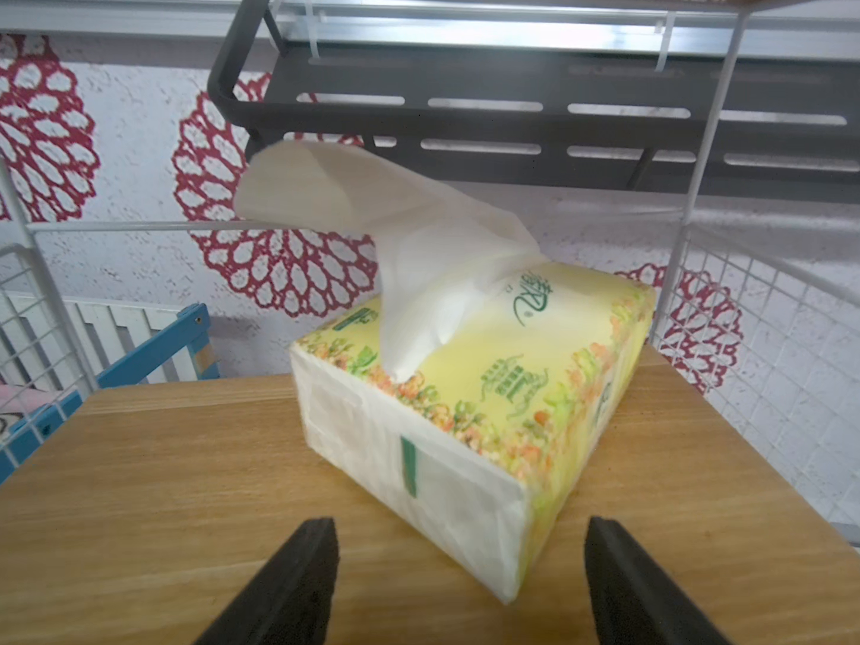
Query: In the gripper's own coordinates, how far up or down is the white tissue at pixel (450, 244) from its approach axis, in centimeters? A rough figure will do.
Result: up by 5 centimeters
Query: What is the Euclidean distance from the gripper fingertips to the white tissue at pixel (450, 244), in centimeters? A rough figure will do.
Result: 9 centimeters
